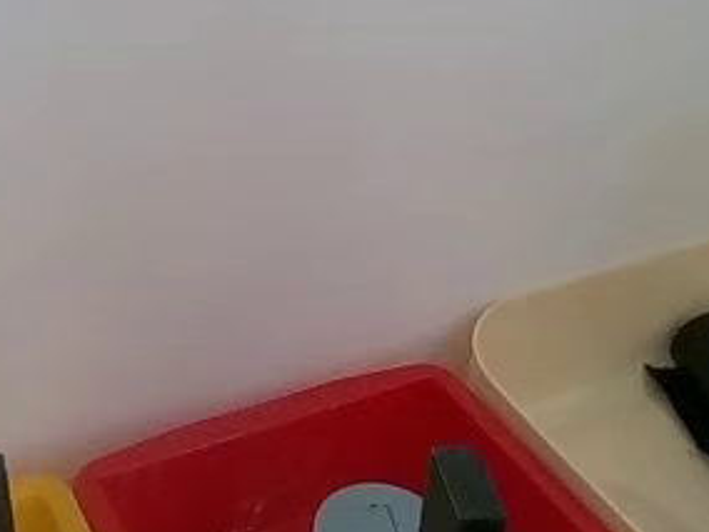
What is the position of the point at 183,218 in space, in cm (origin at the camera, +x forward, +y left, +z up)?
(38.8, 6.8, 1.9)

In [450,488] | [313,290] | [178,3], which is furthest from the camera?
[313,290]

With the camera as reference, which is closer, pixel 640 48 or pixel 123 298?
pixel 123 298

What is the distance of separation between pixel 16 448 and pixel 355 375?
0.171 m

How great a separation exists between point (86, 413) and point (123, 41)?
161 mm

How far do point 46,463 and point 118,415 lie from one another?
1.49 inches

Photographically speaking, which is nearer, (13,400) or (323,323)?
(13,400)

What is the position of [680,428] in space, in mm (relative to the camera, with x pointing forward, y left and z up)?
(587, -184, -94)

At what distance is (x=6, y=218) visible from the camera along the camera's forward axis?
0.343 meters

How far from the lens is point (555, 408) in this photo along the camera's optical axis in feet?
1.858

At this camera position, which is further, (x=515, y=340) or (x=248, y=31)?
(x=515, y=340)

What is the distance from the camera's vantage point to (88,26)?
0.327 metres

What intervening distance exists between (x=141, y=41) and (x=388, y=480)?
261 millimetres

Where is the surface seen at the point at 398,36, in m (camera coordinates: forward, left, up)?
(0.404, -0.016, 0.089)

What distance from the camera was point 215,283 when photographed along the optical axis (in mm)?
414

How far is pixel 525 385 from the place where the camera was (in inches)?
21.67

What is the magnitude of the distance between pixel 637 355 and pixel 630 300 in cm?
4.4

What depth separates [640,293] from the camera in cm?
57.9

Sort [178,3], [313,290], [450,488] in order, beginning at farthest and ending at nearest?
[313,290] → [178,3] → [450,488]

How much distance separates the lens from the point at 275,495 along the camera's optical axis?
0.466m

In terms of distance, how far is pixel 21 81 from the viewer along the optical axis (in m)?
0.323

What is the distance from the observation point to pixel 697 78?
0.519 m

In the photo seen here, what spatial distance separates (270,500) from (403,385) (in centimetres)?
8.5
